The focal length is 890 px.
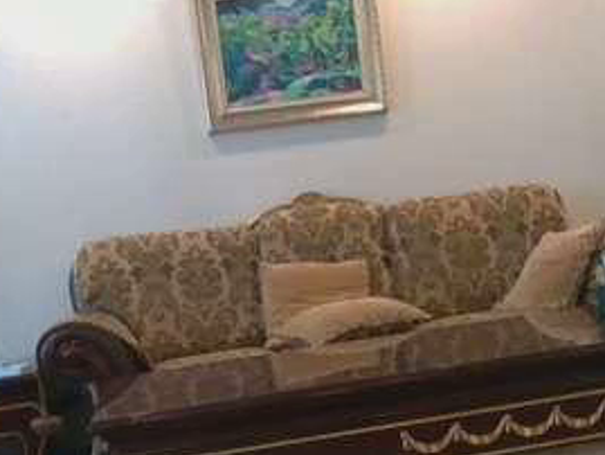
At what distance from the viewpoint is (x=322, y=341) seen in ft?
9.84

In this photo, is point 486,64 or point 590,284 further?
point 486,64

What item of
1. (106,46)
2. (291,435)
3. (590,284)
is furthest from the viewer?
(106,46)

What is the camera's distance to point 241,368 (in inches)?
88.13

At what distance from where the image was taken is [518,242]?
3.79m

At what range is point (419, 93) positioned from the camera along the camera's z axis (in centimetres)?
411.9

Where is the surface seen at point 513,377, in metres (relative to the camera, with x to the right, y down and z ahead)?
(0.434, 0.311, 1.843)

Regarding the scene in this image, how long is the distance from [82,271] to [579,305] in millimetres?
1898

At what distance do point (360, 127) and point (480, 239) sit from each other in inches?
29.38

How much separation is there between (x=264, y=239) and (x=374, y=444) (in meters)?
1.97

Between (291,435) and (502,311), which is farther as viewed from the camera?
(502,311)

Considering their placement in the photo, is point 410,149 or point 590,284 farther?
point 410,149

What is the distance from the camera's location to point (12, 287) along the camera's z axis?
3731 mm

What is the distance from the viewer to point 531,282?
3506 mm

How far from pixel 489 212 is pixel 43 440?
2.04m

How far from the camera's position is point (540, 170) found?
164.95 inches

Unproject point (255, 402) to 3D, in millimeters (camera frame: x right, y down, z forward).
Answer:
(-93, 345, 1725)

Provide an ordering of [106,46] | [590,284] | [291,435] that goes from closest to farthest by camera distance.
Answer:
[291,435]
[590,284]
[106,46]

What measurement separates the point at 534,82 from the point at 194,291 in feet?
6.04

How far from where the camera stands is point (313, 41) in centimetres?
404.2

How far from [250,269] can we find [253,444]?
1.90 metres

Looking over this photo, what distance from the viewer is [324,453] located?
177.1 cm

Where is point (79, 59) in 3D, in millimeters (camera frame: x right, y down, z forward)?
(-959, -713, 3865)
